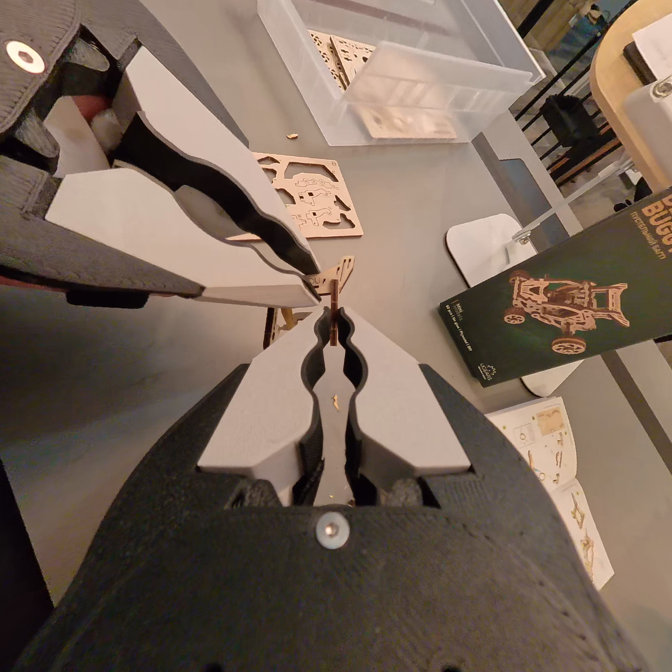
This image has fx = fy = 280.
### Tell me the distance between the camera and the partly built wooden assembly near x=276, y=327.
16.1 cm

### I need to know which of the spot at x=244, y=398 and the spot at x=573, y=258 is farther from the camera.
The spot at x=573, y=258

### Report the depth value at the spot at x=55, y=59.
6.9 cm

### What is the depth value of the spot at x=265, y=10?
29.0 cm

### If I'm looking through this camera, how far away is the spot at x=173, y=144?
9.2 cm

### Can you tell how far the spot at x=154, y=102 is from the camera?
8.9 cm

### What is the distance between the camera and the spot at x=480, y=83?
30.7 cm

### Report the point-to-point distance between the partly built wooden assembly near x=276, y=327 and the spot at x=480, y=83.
36.1 cm

